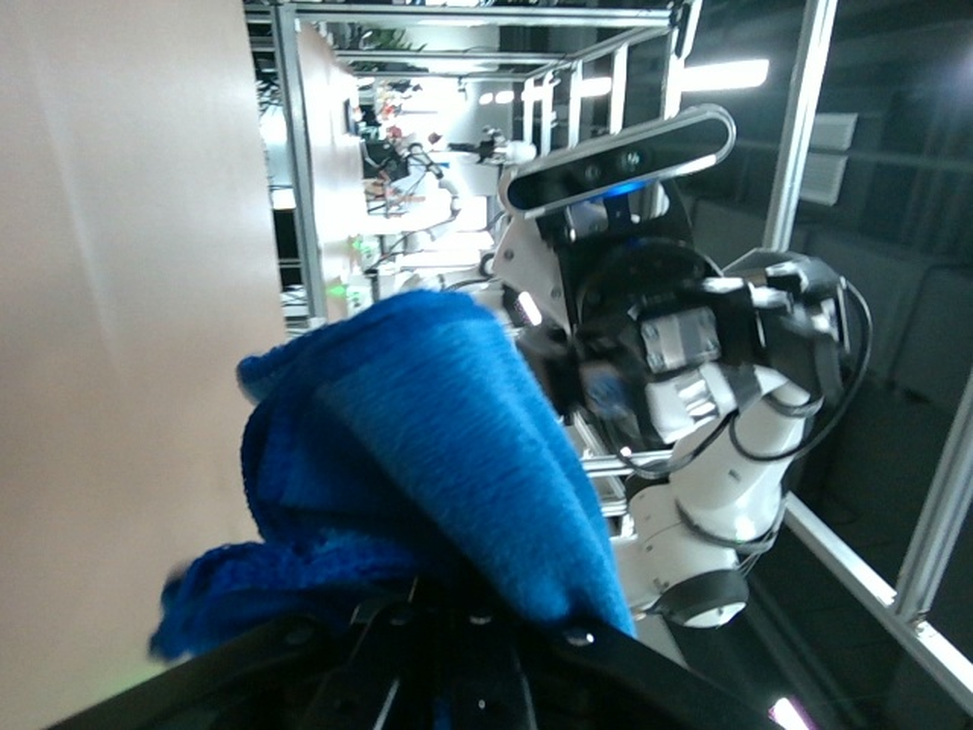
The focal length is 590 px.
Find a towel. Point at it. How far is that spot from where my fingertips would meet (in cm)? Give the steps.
Where the fingertips would meet: at (454, 594), depth ≈ 16.4 cm
Towel: at (406, 452), depth ≈ 12.0 cm
Ahead = object depth − fingertip depth = 12.0 − 16.4 = -4.4 cm
Right of the fingertips ≈ -0.7 cm
Down from the fingertips ≈ -4.6 cm
Straight-line distance = √(ahead² + right² + down²) = √((-4.4)² + (-0.7)² + (-4.6)²) = 6.4 cm
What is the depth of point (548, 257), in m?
0.326
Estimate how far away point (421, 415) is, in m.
0.121
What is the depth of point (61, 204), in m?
0.463
